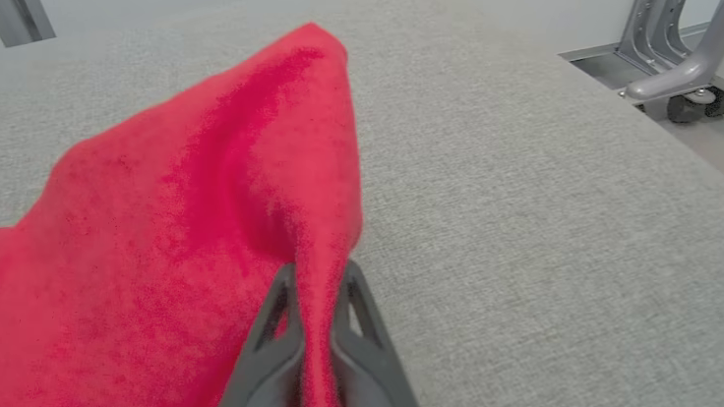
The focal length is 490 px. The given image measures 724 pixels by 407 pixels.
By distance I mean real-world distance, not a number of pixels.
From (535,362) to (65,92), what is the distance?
292 millimetres

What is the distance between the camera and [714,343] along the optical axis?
0.163 meters

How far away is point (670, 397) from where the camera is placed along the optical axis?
15.0 cm

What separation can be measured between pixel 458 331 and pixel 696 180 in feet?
0.439

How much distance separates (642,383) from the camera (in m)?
0.154

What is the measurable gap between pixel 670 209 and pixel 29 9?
69.0cm

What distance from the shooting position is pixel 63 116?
261 mm

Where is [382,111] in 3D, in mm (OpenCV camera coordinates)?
(10, -48, 263)

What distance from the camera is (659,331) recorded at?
16.7 centimetres

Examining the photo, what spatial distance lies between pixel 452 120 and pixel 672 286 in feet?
0.407

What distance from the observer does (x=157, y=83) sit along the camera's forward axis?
288 millimetres

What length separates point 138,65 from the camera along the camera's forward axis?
0.310 m

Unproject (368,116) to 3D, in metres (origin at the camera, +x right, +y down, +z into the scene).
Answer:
(0.002, -0.045, 0.258)

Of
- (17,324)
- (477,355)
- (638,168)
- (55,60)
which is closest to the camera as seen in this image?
(17,324)

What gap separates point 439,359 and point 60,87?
280mm

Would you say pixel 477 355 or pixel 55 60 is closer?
pixel 477 355

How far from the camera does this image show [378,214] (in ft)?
0.676

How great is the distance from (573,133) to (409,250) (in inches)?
4.48

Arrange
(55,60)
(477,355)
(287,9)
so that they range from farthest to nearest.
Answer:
(287,9), (55,60), (477,355)

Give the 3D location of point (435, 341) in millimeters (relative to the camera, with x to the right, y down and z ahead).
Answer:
(24, 46, 163)

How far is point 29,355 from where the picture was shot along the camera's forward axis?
0.119 metres

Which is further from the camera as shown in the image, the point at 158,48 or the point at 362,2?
the point at 362,2

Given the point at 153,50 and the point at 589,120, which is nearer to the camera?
the point at 589,120
